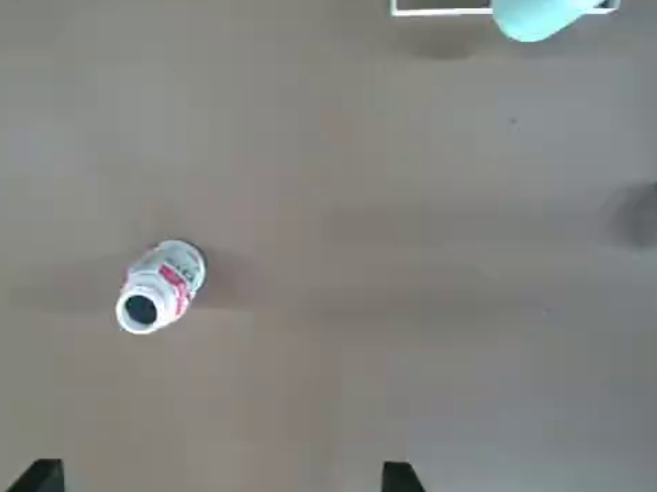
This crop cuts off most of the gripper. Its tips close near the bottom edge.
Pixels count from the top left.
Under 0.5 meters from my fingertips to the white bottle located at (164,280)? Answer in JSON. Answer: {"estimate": true}
